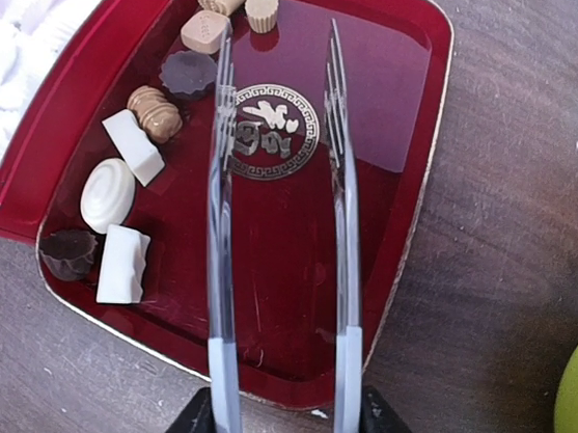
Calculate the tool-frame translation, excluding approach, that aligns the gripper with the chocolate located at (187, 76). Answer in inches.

Move the gripper 2.0 inches left and 3.3 inches up.

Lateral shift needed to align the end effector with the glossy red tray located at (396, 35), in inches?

Something like 2.8 inches right.

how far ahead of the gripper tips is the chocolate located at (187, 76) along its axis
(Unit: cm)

11.7 centimetres more.

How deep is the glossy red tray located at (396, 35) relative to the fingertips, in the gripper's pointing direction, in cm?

15.9 centimetres or so.

